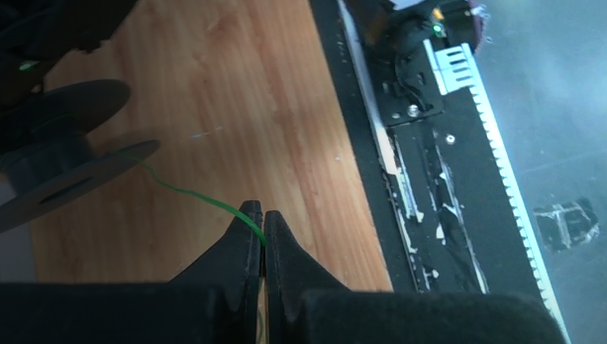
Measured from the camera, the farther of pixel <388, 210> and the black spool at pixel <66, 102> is pixel <388, 210>.
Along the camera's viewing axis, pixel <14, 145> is 0.273 m out.
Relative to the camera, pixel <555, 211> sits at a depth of 0.476 m.
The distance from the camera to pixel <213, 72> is 0.532 m.
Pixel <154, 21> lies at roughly 0.550 m from the camera.
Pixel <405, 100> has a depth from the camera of 0.500 m.
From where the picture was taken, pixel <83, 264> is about 0.507 m away.
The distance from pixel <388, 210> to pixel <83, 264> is 0.374 m.
